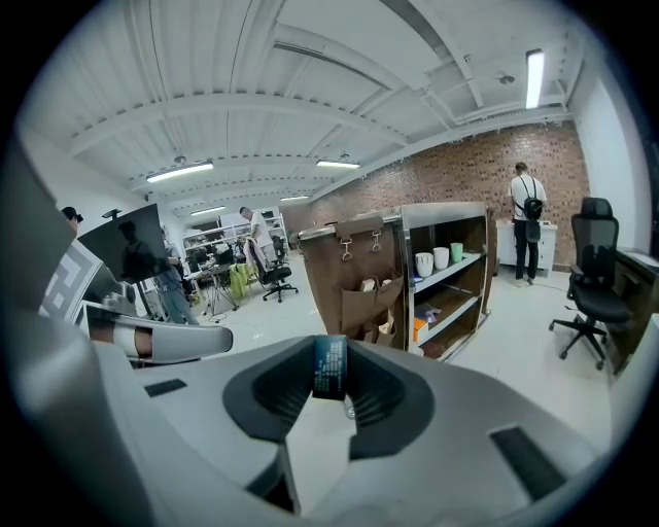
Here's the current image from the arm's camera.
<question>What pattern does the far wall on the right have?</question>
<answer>It has a brownish brick pattern.</answer>
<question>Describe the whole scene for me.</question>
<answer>A gripper holds a small dark blue item in a bright, white-ceilinged workspace. Ahead is a shelf unit with cups on it and a brown hanging organizer on its side. People stand around the room, with office chairs, desks and a large dark screen nearby.</answer>
<question>Give me the range from the camera to the dark blue packet @ (331, 367). (in m)</question>
<answer>0.09 m.</answer>
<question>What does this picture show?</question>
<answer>It shows a wide fisheye view from a gripper holding a dark blue object in an office-like room with shelves, chairs and several people.</answer>
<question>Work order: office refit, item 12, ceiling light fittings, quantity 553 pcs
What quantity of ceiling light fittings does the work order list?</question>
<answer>The work order lists 553 pcs.</answer>
